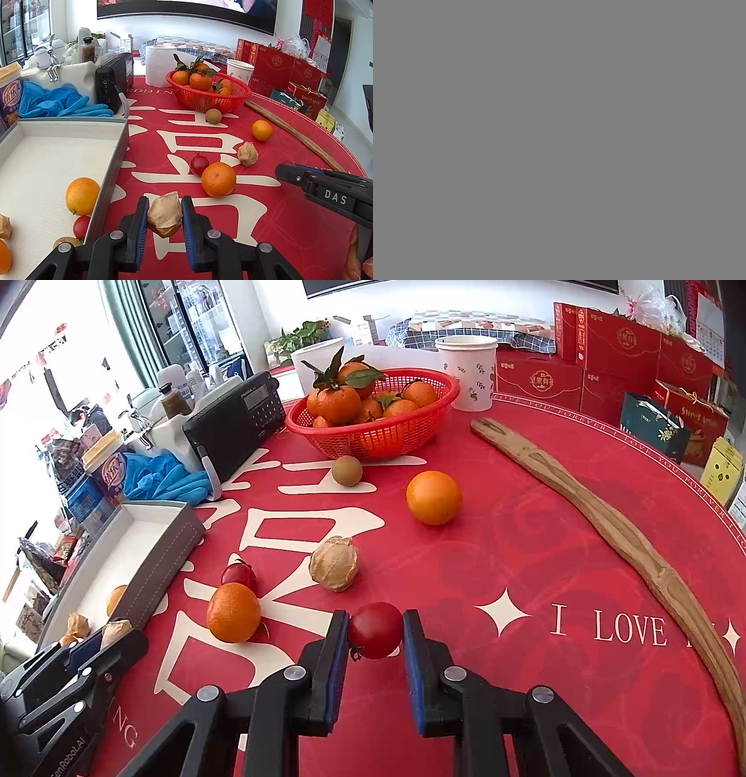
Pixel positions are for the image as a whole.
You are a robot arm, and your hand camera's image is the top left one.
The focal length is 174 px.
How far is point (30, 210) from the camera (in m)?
0.14
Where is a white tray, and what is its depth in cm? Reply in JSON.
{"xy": [36, 163], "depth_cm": 19.4}
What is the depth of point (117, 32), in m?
1.44
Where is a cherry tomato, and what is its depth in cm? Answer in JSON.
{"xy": [81, 226], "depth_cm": 12.2}
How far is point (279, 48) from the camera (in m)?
1.21
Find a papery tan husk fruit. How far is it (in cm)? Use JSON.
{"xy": [165, 213], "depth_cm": 10.0}
